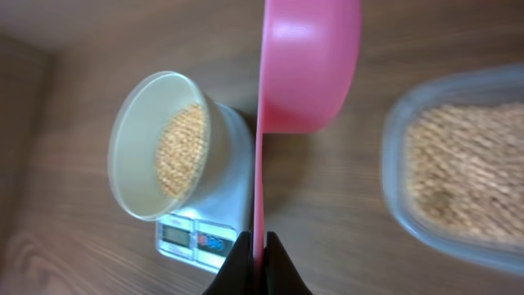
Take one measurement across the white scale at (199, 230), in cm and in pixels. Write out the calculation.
True size ≈ 19.4 cm
Opposite edges: (185, 261), (250, 134)
Apparent size = √((250 - 185)² + (261 - 134)²) = 143 px
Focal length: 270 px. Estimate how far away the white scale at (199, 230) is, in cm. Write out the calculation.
Distance from the camera = focal length · true size / apparent size = 270 · 19.4 / 143 = 36.6 cm
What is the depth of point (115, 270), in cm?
46.4
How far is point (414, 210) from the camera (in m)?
0.18
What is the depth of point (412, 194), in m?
0.21
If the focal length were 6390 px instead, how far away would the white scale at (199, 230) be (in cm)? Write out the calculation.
Distance from the camera = focal length · true size / apparent size = 6390 · 19.4 / 143 = 866.9 cm
